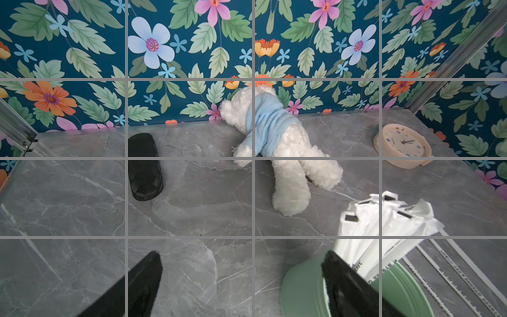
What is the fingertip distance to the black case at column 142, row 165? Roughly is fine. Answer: About 347mm.
